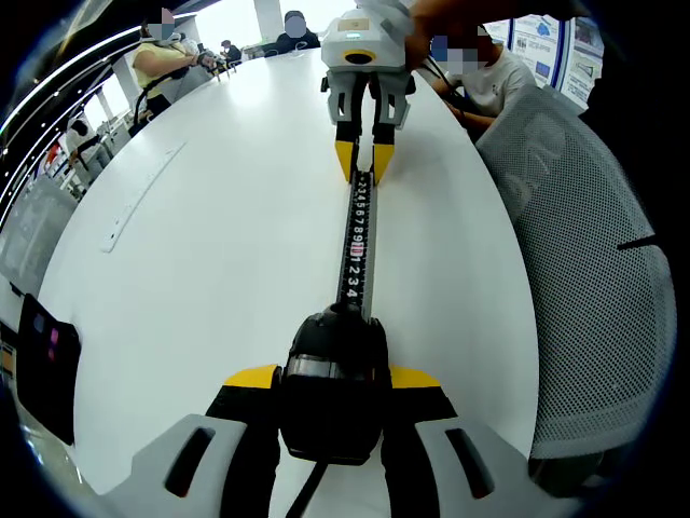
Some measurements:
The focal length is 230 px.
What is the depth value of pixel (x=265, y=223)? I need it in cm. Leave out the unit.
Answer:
23.5
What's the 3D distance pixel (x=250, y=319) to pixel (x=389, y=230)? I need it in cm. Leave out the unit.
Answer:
15.5
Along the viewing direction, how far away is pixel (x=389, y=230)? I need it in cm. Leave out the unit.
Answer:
22.0
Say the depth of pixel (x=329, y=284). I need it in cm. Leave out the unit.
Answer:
19.6
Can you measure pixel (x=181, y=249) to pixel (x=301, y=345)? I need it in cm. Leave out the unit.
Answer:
23.2
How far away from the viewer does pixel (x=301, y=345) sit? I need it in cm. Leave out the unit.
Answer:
8.3
